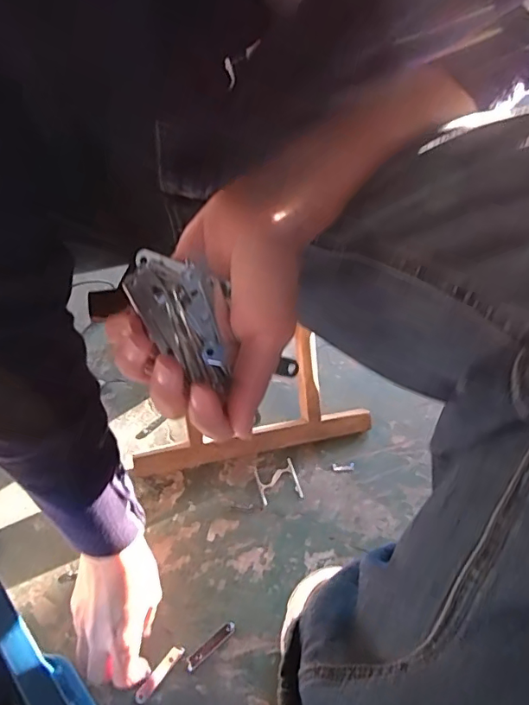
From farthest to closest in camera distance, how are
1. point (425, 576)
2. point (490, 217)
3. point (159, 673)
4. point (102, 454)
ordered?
point (159, 673)
point (102, 454)
point (425, 576)
point (490, 217)

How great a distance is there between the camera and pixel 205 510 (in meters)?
0.560

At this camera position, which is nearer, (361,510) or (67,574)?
(67,574)

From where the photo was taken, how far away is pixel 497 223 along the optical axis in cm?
18.8

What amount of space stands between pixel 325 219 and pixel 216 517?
0.404 m

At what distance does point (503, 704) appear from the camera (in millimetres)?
201

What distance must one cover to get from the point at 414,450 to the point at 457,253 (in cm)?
47.3

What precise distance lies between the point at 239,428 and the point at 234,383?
0.021m

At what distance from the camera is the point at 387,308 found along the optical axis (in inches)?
10.00

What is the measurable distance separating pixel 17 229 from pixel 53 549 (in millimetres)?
397

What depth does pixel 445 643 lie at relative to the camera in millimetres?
254

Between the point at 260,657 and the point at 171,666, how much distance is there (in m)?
0.083

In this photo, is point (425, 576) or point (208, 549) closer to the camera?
point (425, 576)

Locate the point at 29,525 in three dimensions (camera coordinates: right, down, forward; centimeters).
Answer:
(-25.5, 18.8, 53.7)

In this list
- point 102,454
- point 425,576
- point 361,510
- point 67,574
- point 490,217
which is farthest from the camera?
point 361,510

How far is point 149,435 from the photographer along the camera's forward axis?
24.29 inches

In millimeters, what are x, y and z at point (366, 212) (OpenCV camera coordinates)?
(51, -70, 249)

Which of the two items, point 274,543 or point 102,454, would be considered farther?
point 274,543

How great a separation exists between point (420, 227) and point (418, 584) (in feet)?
0.572

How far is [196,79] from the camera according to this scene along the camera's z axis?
28.0cm

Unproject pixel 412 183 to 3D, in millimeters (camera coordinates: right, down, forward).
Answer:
(68, -78, 230)

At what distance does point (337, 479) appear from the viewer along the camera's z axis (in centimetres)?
59.3

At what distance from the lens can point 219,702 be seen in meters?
0.446
